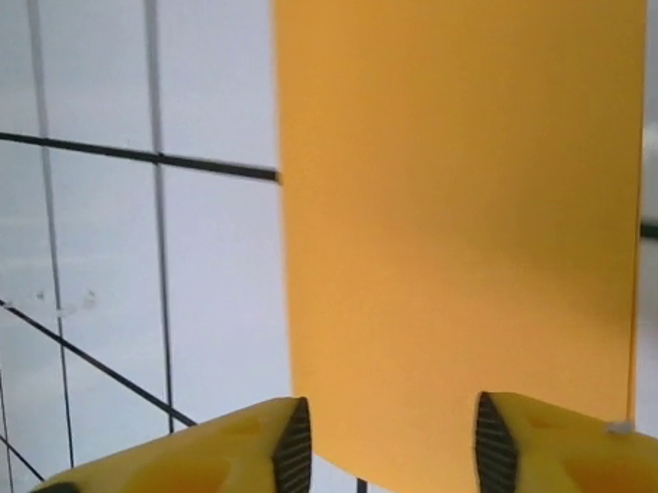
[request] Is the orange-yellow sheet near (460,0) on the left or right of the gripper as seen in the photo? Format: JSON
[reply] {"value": "right"}
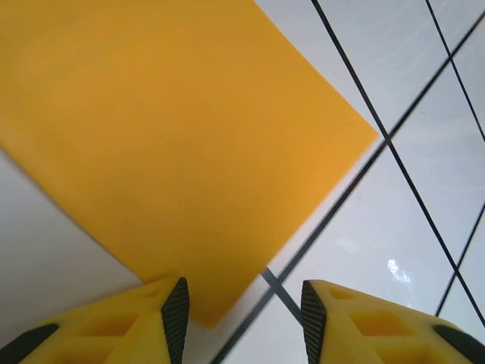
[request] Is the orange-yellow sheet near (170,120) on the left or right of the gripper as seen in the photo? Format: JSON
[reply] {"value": "left"}
